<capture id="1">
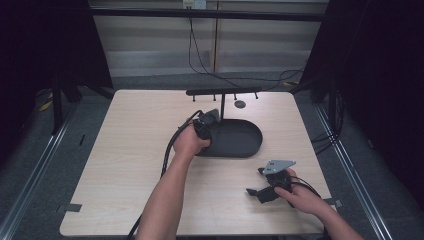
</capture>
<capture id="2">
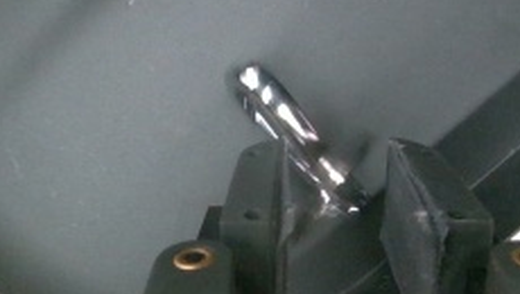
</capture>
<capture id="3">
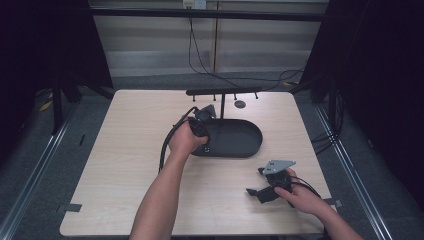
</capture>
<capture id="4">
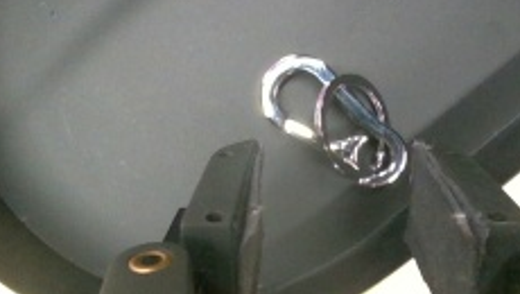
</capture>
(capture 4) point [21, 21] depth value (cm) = 14.8
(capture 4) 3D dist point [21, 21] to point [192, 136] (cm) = 6.1
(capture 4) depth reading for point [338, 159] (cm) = 14.7
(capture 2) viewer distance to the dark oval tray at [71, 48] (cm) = 12.7
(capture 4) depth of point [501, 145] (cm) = 14.3
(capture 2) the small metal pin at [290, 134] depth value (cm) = 12.6
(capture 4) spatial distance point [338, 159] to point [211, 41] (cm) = 5.1
